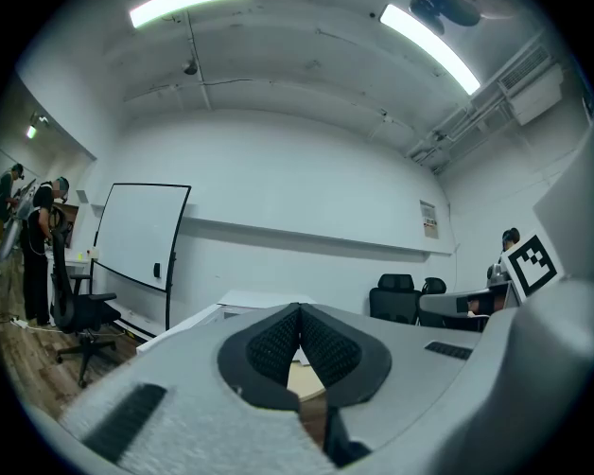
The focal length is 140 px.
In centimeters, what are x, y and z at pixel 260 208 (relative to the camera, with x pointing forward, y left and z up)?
(121.0, 31.9, 25.2)

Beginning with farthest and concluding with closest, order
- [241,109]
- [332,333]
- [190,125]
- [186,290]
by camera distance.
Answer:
[241,109], [190,125], [186,290], [332,333]

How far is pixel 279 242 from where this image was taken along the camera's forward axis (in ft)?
4.33

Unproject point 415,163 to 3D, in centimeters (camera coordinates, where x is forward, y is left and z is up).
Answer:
(184.6, -203.7, 126.6)

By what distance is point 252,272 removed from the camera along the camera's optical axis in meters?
1.23

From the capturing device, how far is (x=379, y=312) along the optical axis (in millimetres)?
1133

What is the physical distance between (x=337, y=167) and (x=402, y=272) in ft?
4.87

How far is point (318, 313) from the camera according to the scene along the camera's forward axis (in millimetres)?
90

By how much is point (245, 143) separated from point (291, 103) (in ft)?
2.61

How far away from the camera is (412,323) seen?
35.74 inches

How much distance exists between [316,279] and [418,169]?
246.5 cm

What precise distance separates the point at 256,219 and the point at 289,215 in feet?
0.95

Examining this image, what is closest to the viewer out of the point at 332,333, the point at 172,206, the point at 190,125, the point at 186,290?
the point at 332,333

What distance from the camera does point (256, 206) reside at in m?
1.21

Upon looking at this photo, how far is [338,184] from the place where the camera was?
1.41 m

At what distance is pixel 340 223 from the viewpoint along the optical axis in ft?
4.33

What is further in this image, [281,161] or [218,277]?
[281,161]

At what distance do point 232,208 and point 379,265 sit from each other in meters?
1.62

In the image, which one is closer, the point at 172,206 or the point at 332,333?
the point at 332,333

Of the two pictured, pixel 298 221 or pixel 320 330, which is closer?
pixel 320 330

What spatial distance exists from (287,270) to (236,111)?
2065 mm

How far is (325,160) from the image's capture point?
1447mm

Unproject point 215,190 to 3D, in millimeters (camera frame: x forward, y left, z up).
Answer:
(1168, 751, 427)
